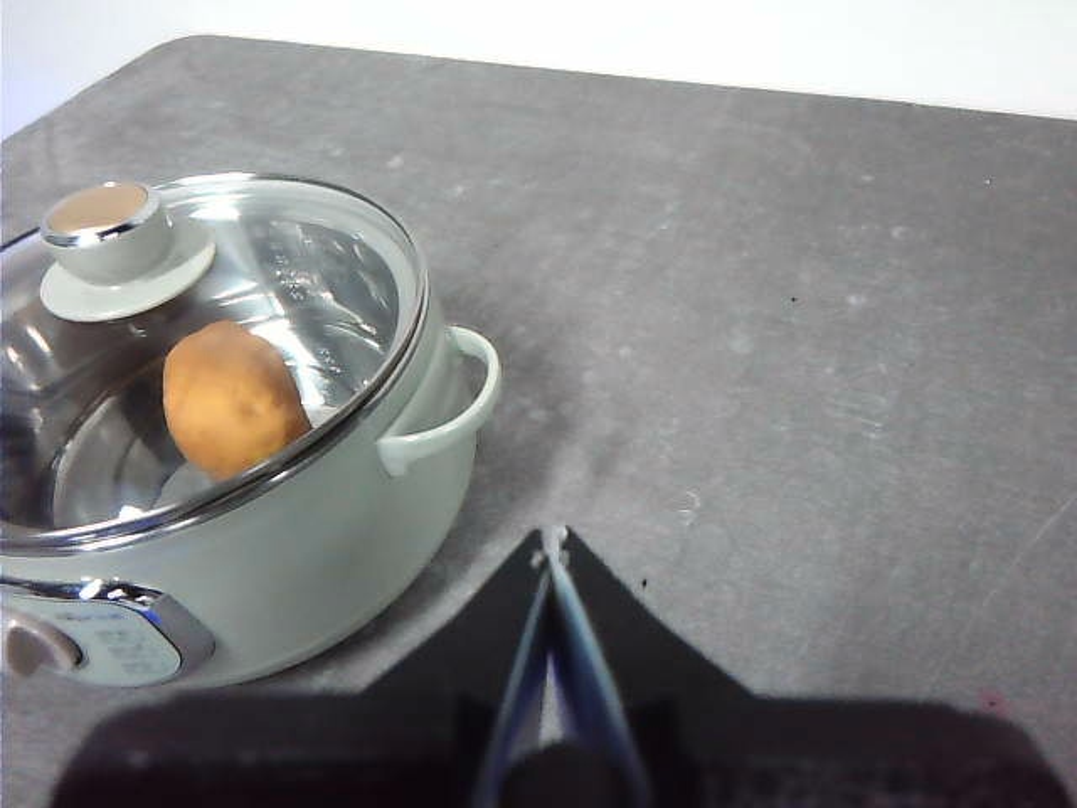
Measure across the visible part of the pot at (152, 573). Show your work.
Actual span ≈ 24.5 cm
Edges: (250, 175), (250, 677)
Apparent span = 677 - 175 = 502 px
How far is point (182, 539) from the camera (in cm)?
26.9
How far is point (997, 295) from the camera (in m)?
0.495
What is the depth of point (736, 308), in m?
0.511
